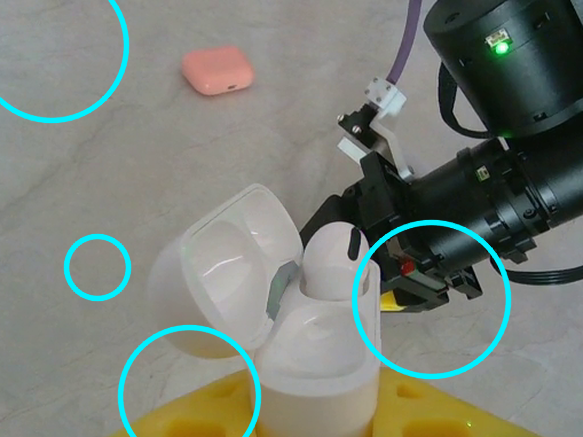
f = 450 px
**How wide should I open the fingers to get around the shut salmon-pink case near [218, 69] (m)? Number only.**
0.06

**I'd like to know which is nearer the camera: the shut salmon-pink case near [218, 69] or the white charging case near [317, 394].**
white charging case

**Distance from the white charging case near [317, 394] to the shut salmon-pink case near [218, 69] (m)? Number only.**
0.37

